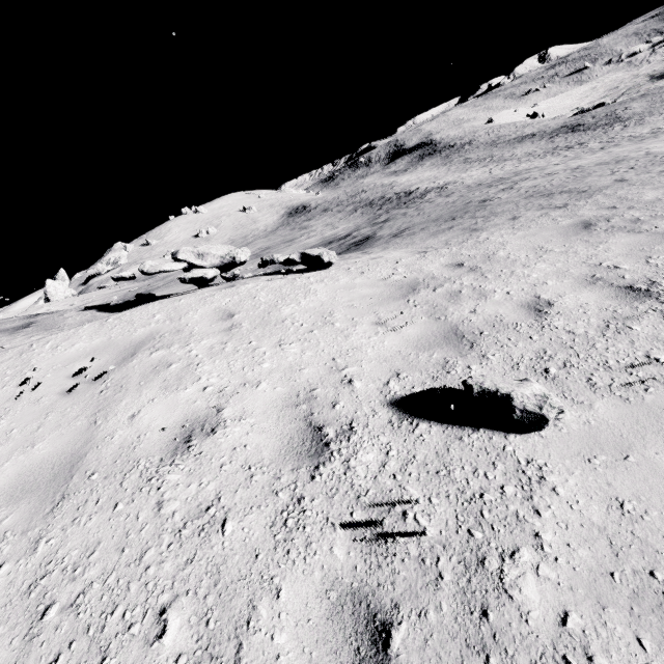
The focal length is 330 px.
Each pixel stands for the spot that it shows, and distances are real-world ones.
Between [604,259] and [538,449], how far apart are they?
4079mm

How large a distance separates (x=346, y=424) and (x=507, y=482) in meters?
1.35

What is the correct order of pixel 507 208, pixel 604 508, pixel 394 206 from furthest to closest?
pixel 394 206, pixel 507 208, pixel 604 508

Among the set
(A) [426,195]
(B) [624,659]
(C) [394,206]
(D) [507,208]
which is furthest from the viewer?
(C) [394,206]

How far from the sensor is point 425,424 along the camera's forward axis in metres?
2.94

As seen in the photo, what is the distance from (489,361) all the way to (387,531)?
2.10 m

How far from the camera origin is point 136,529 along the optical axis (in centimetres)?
235

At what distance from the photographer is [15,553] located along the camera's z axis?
8.07ft

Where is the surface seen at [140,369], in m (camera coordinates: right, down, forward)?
(-2.31, 0.46, 4.01)

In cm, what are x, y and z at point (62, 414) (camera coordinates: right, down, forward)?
(-301, 92, 371)

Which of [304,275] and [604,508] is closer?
[604,508]

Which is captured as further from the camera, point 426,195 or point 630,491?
point 426,195

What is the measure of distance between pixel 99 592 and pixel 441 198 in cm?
3322

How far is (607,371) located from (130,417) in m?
4.53

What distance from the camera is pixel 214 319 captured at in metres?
5.00

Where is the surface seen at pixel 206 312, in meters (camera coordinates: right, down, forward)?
(-1.95, -0.30, 5.19)

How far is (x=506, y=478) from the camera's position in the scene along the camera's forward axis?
2303mm

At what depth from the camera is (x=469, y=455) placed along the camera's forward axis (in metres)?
2.54

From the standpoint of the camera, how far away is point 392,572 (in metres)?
1.97

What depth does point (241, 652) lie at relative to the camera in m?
1.74

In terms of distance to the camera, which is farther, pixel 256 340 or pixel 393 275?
pixel 393 275

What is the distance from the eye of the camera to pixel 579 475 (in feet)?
7.20

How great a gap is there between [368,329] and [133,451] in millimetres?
2981
